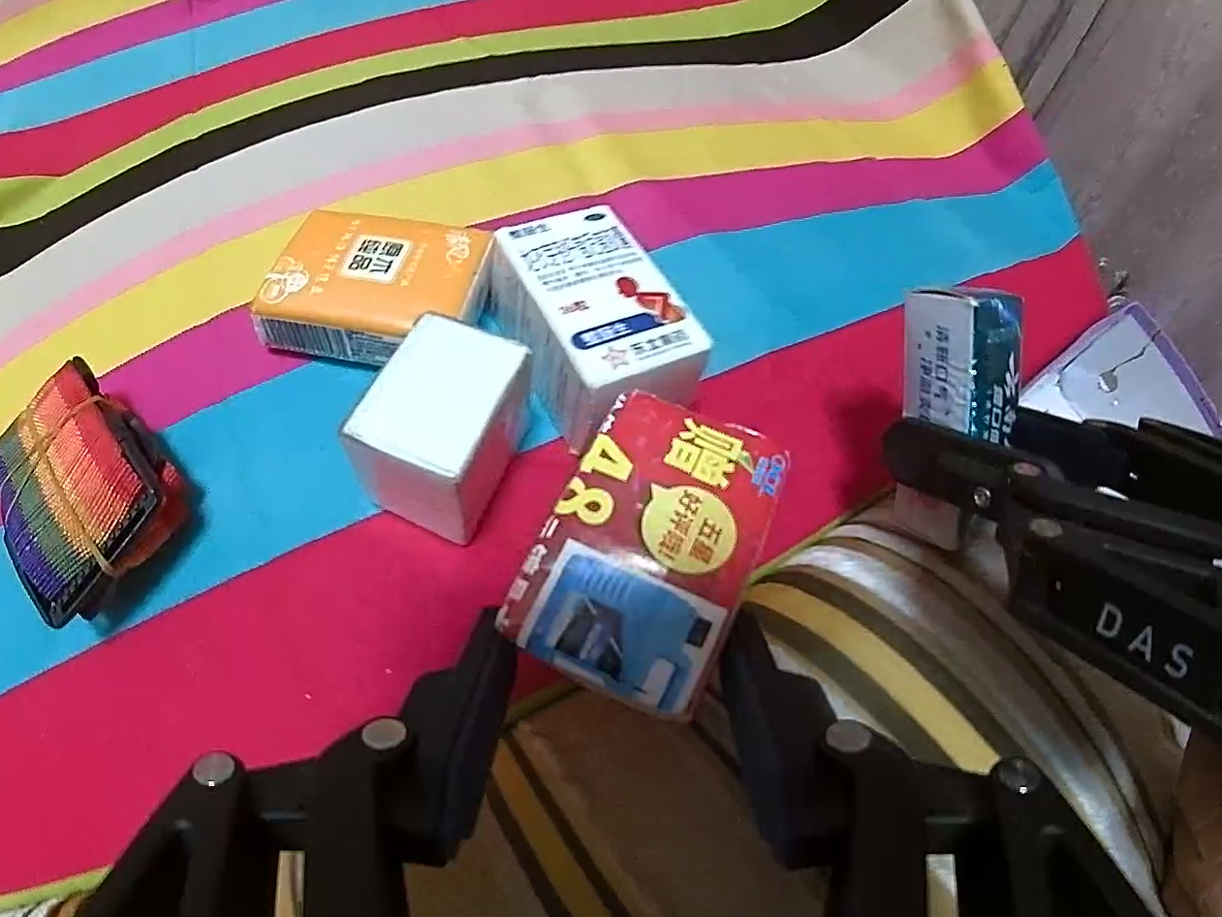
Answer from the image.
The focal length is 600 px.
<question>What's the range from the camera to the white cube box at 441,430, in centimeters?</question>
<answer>13.8 centimeters.</answer>
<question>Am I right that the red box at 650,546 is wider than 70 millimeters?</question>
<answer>Nope.</answer>
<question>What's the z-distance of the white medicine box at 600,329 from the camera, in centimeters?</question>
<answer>16.1 centimeters.</answer>
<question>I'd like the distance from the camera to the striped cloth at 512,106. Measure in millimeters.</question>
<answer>278 millimeters.</answer>
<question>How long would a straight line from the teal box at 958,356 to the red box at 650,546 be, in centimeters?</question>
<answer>9.4 centimeters.</answer>
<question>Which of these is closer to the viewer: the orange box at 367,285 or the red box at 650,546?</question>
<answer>The red box.</answer>
